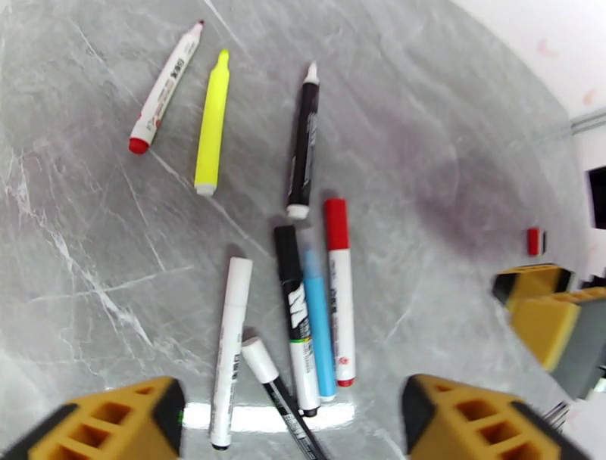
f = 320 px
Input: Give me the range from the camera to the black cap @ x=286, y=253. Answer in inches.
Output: 9 in.
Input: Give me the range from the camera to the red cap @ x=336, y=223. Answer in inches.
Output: 9 in.
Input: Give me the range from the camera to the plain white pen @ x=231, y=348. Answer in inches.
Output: 8 in.
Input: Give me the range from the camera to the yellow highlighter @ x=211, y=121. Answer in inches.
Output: 8 in.
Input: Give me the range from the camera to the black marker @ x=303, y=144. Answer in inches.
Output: 9 in.
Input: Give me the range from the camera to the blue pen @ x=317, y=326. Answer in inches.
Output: 9 in.
